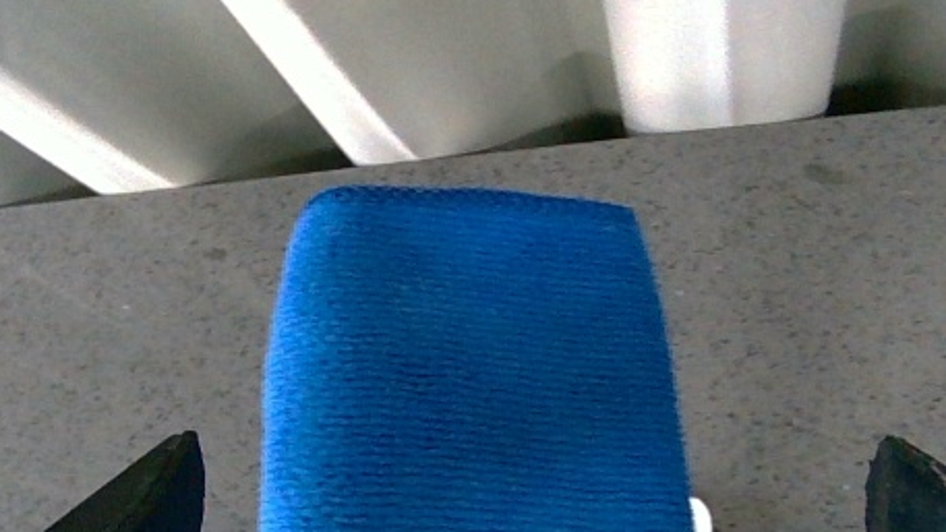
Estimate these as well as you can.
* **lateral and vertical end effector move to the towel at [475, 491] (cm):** left 0 / down 5
